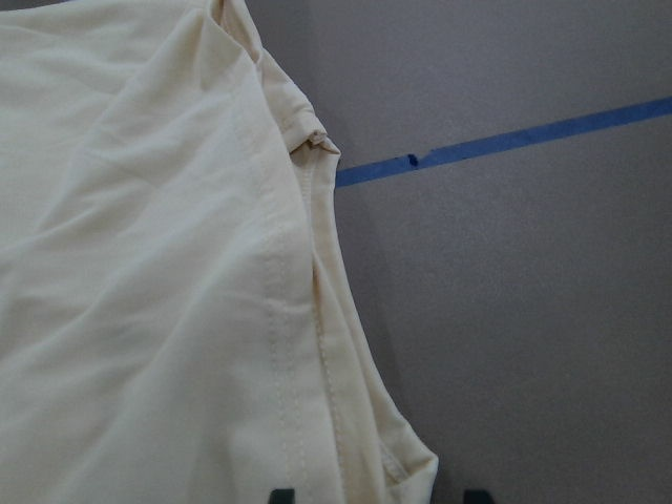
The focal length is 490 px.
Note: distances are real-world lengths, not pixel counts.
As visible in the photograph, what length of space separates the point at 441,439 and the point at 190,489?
0.291 feet

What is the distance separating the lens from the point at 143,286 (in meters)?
0.200

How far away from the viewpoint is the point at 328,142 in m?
0.243

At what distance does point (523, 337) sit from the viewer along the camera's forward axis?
0.189 m

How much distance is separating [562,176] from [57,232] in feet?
0.760

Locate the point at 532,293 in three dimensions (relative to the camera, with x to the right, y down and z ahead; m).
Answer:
(0.080, 0.018, 0.198)

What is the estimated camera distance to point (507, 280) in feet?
0.661

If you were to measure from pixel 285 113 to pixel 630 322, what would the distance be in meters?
0.182

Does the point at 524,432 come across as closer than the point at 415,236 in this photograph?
Yes

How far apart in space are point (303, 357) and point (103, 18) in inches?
10.07

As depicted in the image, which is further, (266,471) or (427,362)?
(427,362)

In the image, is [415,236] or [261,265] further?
[415,236]

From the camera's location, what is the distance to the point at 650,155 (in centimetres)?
22.1

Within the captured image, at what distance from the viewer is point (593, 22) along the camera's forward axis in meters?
0.267

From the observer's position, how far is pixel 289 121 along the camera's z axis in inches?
9.69

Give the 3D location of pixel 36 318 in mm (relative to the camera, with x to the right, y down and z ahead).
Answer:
(-125, 28, 201)

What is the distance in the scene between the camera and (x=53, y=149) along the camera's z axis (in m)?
0.258

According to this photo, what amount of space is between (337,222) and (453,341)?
0.248ft

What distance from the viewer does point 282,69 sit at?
284 mm

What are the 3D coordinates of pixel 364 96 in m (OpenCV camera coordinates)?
(0.015, -0.084, 0.264)

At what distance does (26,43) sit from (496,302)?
31.5cm

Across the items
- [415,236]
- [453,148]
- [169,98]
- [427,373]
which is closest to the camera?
[427,373]

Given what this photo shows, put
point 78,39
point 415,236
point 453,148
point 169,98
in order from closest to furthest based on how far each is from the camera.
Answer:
point 415,236 → point 453,148 → point 169,98 → point 78,39
